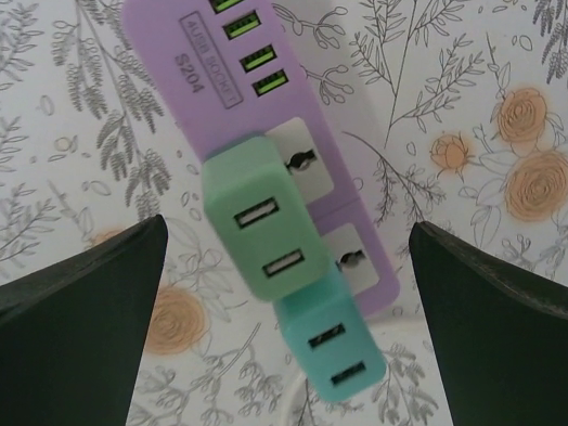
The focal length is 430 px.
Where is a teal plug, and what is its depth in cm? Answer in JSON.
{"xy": [325, 332], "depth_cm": 13.6}
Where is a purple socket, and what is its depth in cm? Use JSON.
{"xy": [173, 26], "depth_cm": 14.3}
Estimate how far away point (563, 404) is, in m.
0.067
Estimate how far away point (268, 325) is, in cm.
22.2
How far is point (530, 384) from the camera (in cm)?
7.3
